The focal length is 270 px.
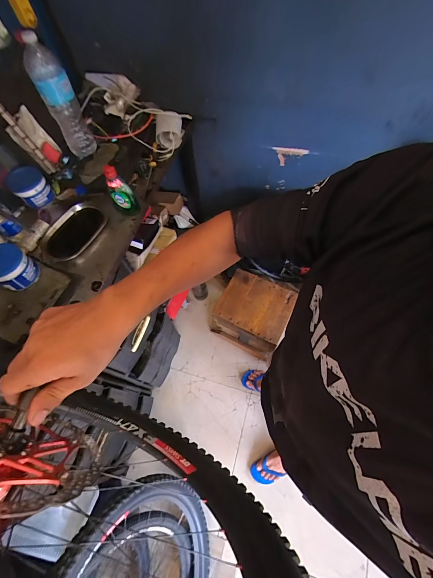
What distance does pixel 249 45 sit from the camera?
0.63 m

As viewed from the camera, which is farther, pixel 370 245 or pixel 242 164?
pixel 242 164

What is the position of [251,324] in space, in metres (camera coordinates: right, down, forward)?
(0.152, 0.152, 1.150)

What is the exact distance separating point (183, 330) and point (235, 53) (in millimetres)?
1214

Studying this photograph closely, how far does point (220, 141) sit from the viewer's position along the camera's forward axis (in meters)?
1.09

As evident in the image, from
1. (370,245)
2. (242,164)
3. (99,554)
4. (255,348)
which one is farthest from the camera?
(255,348)

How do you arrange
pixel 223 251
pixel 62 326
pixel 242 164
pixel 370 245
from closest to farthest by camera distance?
1. pixel 370 245
2. pixel 62 326
3. pixel 223 251
4. pixel 242 164

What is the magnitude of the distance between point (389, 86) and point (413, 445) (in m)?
0.98

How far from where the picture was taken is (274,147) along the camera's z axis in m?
1.04

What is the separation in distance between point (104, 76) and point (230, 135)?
0.49m

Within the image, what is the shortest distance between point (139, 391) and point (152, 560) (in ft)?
2.15

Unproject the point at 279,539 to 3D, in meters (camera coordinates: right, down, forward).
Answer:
(0.083, 0.331, 0.355)

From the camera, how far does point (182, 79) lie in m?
0.89

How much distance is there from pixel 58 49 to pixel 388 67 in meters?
1.02

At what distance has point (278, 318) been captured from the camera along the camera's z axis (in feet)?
3.78

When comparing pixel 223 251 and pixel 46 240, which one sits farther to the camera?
pixel 46 240

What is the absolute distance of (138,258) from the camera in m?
1.06

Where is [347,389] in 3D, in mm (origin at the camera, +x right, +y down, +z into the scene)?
(117, 89, 240)

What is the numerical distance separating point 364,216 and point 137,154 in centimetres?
88.5

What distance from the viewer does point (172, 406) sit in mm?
1406

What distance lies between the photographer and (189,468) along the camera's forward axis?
1.593 feet

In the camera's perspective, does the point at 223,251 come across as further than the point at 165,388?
No

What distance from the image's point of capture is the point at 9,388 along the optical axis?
26.7 centimetres
